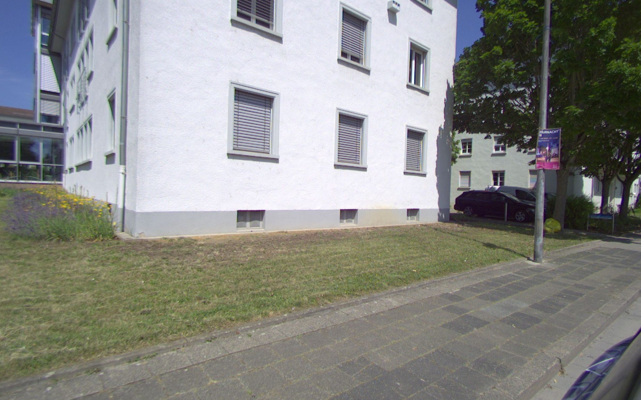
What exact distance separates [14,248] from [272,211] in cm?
503

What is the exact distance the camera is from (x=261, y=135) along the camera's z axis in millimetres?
8754

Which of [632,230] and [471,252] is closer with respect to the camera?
[471,252]

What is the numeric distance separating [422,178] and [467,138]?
22.4 m

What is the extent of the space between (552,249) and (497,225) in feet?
16.6

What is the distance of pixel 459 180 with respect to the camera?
109 feet

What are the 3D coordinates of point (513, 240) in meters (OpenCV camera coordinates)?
(5.49, 1.11, 9.91)

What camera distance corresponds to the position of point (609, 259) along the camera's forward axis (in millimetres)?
7952

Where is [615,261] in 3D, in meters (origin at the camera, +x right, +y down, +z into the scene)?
(6.62, 1.33, 7.82)

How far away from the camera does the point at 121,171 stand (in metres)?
7.54

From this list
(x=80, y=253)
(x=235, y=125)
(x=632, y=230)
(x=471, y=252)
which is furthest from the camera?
(x=632, y=230)

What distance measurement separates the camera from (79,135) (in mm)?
15102

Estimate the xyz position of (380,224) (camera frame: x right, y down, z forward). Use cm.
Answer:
(200, 79, 1151)

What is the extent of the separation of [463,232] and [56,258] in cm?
1037

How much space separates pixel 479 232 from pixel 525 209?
7645 mm

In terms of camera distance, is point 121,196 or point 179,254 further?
point 121,196

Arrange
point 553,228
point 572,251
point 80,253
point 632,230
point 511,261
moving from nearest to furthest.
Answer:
point 80,253 < point 511,261 < point 572,251 < point 553,228 < point 632,230

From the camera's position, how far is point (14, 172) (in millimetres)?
20152

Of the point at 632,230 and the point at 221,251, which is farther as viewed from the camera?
the point at 632,230

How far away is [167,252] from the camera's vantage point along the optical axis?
5950mm

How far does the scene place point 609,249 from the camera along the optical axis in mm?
9683

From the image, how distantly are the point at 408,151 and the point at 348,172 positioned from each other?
3.33 m

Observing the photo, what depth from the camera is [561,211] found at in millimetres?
13409
